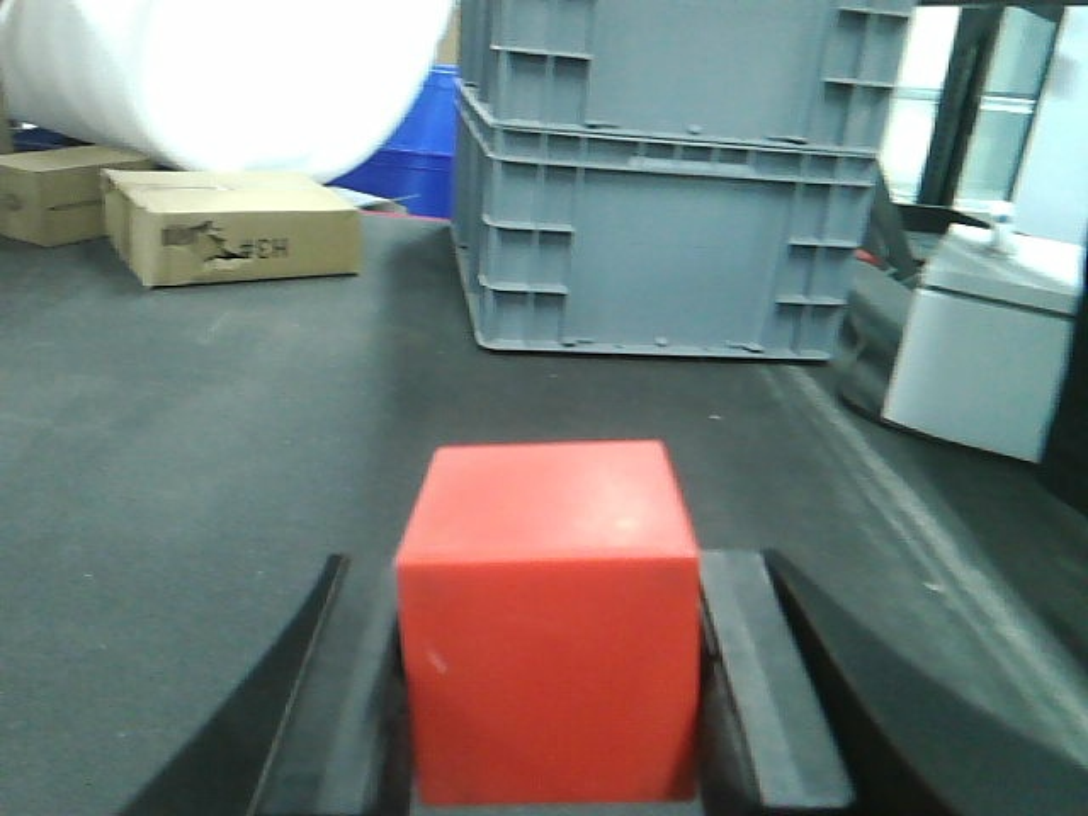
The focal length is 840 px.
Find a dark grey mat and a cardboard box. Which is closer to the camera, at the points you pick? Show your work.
Dark grey mat: at (204, 442), depth ≈ 64.8 cm
Cardboard box: at (238, 228), depth ≈ 97.9 cm
Compare the depths: 64.8 < 97.9
Answer: dark grey mat
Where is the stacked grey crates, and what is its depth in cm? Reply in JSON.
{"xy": [662, 187], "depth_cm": 82.5}
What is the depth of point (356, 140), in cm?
136.0
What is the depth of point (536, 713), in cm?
9.6
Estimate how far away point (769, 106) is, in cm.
80.6
